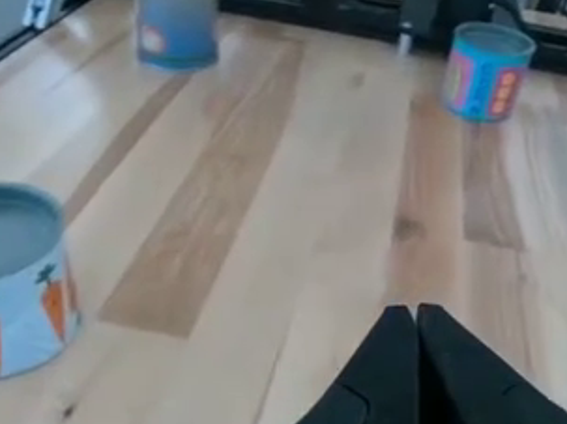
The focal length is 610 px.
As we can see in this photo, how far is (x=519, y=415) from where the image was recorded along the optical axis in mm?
63

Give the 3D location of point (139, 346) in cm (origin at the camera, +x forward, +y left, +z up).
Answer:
(29.5, 6.8, -6.5)

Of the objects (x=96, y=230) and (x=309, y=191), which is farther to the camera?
(x=309, y=191)

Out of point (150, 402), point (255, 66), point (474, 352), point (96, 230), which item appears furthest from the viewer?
point (255, 66)

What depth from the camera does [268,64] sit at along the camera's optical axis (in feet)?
1.798

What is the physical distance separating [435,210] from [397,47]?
0.264m

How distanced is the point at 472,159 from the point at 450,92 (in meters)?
0.081

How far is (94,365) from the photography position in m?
0.285

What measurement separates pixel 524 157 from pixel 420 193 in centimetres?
10.7

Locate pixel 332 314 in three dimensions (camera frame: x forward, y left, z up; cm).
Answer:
(31.8, -2.6, -5.4)

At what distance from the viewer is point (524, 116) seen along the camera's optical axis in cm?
51.0

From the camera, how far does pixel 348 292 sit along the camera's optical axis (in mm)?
331

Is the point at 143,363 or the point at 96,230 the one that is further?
the point at 96,230

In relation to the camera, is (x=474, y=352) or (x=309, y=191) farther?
(x=309, y=191)

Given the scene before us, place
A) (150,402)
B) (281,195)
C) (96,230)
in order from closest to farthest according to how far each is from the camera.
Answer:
(150,402)
(96,230)
(281,195)

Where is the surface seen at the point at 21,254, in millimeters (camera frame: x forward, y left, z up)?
(263, 108, -18)

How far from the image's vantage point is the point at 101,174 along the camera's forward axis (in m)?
0.401

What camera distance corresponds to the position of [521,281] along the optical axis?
0.346m

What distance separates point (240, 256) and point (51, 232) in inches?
4.29

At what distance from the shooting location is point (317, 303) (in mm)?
323

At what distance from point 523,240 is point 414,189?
0.080m

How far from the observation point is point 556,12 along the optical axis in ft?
2.192

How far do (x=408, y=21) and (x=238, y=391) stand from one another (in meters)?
0.433
